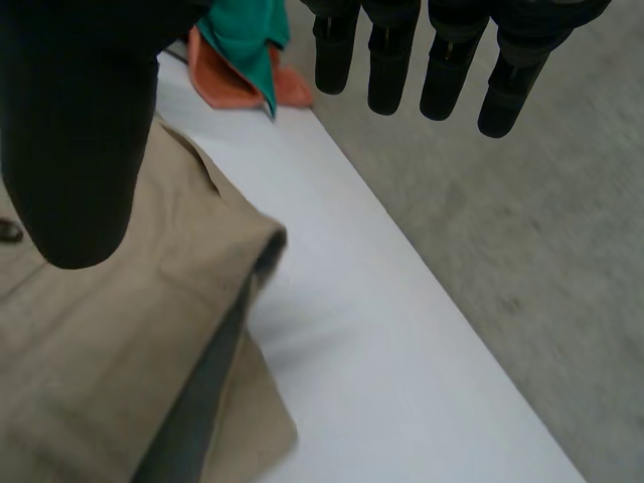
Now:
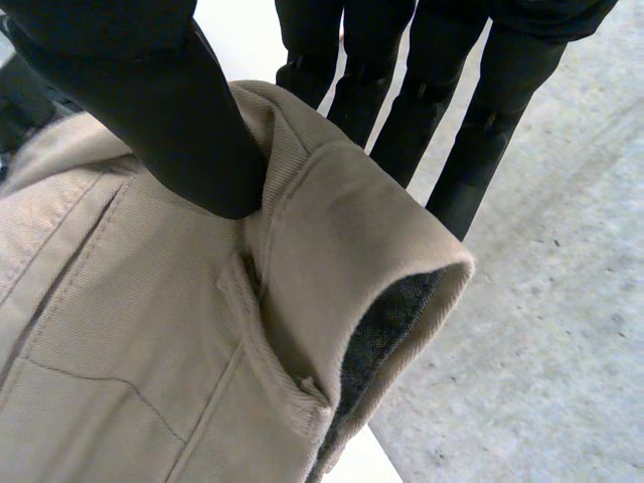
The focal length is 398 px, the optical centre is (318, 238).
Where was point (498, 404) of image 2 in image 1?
[587, 247]
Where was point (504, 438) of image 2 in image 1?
[591, 282]
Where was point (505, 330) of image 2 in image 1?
[604, 165]
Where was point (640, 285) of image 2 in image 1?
out of view
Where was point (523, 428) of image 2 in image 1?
[616, 271]
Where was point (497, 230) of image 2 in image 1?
[605, 40]
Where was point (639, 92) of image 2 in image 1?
out of view
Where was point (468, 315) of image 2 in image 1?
[556, 152]
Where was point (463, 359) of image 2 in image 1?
[547, 203]
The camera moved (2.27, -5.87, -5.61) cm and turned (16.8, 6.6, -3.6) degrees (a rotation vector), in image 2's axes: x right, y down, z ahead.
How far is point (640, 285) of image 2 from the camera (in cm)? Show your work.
Match in image 1: out of view, so can't triangulate
Estimated depth ≈ 54.2 cm
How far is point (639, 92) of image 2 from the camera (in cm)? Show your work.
Match in image 1: out of view, so can't triangulate
Estimated depth ≈ 60.3 cm
